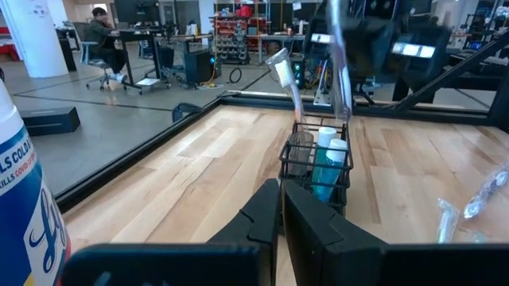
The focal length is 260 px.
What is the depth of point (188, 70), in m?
3.661
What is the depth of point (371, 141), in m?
0.541
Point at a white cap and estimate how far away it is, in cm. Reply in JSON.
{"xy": [328, 132], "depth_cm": 33.3}
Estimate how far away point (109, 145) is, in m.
2.166
